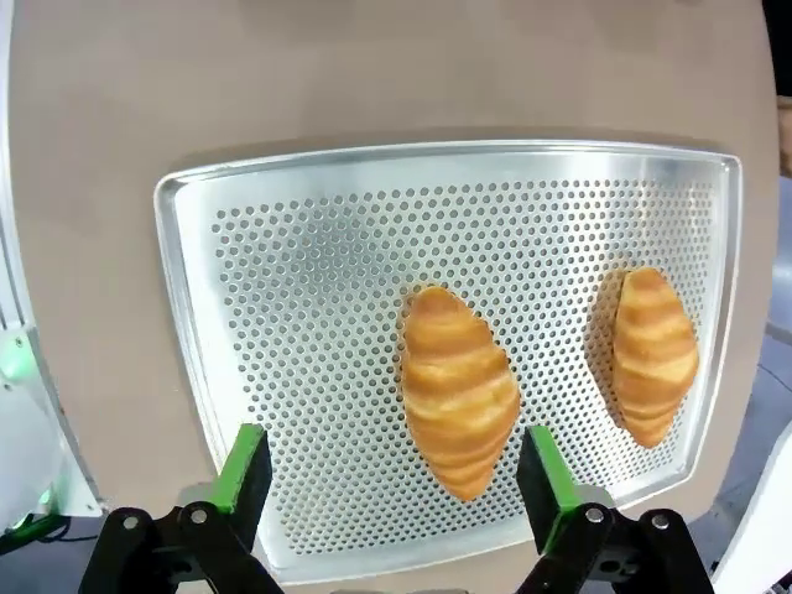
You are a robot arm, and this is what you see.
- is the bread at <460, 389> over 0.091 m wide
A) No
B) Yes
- A
